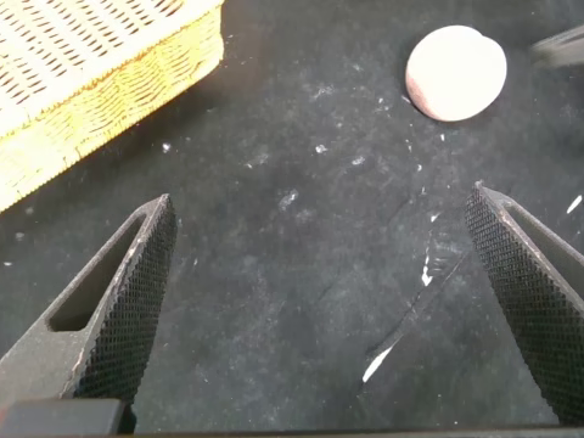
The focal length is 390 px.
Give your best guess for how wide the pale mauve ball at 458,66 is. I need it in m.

Roughly 0.069 metres.

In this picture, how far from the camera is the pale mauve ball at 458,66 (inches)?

About 11.1 inches.

